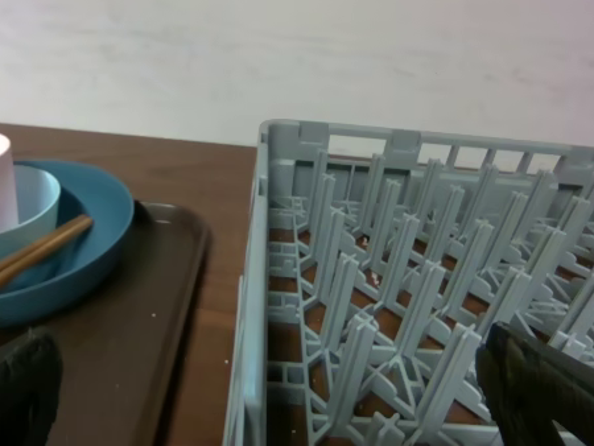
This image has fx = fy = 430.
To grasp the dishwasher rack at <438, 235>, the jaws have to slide right.
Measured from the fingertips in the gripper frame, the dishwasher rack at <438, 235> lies 6.3 inches right, 4.6 inches down and 10.9 inches forward.
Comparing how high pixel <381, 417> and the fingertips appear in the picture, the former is lower.
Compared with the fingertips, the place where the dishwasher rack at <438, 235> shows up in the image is higher.
